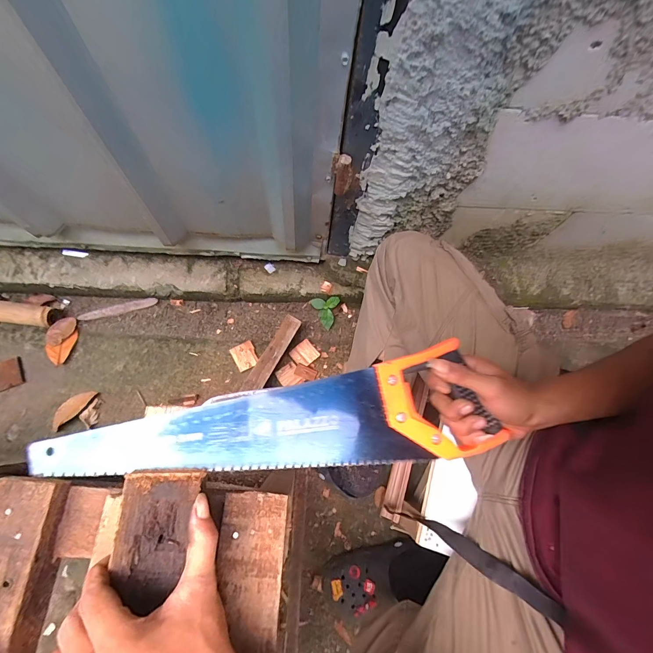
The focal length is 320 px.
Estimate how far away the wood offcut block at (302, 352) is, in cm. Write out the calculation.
Opposite edges: (294, 362), (314, 345)
True span ≈ 6.3 cm
Apparent span = sqrt((314 - 294)^2 + (362 - 345)^2) = 26 px
Distance from the camera = focal length * true span / apparent span = 320 * 6.3 / 26 = 77.5 cm
